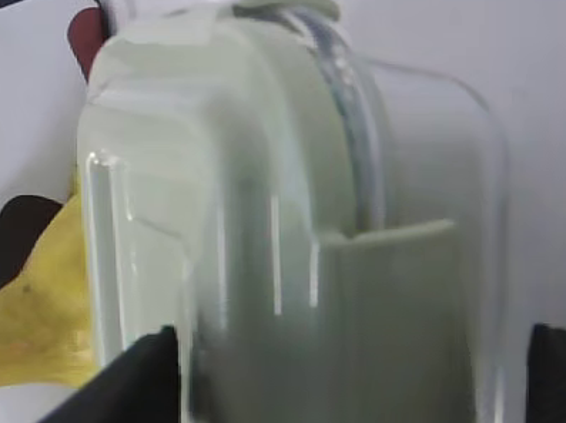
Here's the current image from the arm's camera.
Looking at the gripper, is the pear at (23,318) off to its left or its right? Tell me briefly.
I'm going with left.
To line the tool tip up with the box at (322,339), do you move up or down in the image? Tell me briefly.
Direction: up.
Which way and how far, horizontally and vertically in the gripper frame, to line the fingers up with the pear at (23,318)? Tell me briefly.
Shift 9.8 cm to the left and 4.2 cm down.
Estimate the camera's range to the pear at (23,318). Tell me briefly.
The camera is 21.6 cm from the pear at (23,318).
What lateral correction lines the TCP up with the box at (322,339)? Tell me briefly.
Something like 0.4 cm to the left.
